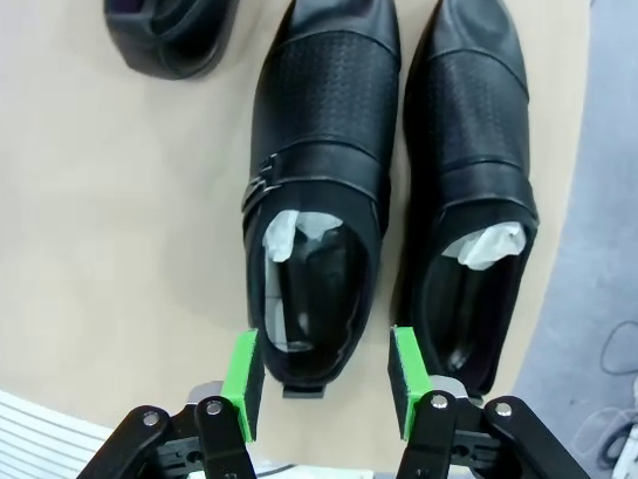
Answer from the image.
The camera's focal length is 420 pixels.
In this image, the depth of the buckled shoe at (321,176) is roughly 7.9 inches.
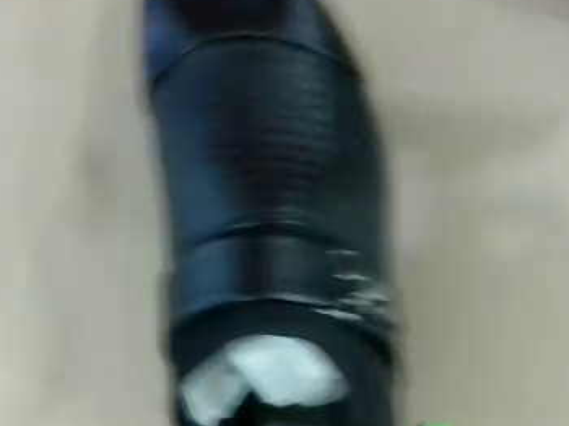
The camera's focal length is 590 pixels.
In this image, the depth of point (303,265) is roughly 6.9 inches.
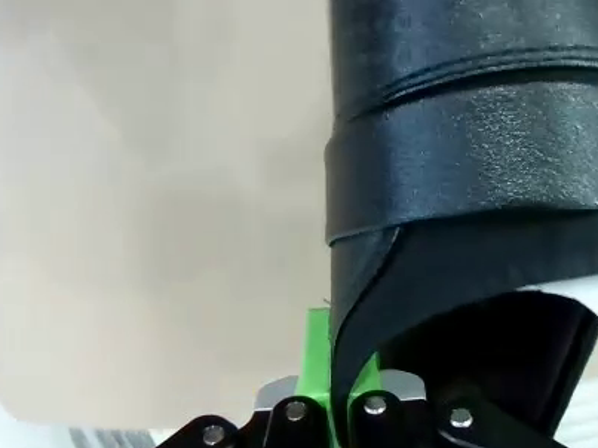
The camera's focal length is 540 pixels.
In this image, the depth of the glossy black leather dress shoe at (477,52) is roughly 3.6 inches.
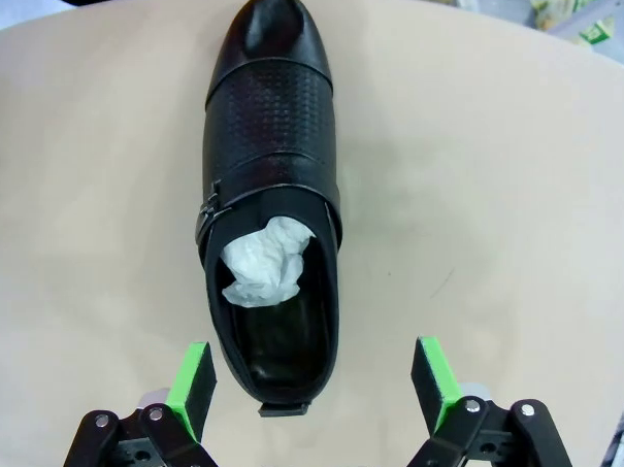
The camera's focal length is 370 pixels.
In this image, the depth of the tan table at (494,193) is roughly 10.8 inches.
